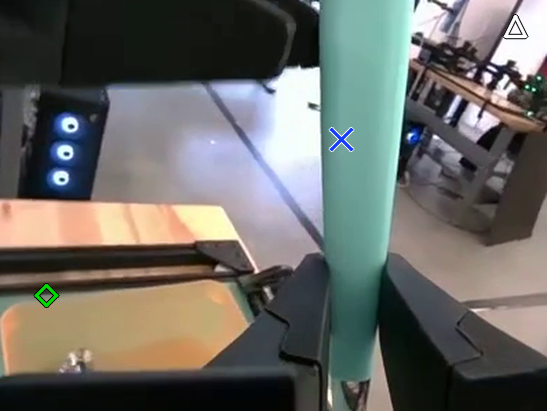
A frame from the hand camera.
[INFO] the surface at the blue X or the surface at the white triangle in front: The surface at the blue X.
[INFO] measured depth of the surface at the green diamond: 0.44 m.
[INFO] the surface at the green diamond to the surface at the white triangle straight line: 4.47 m.
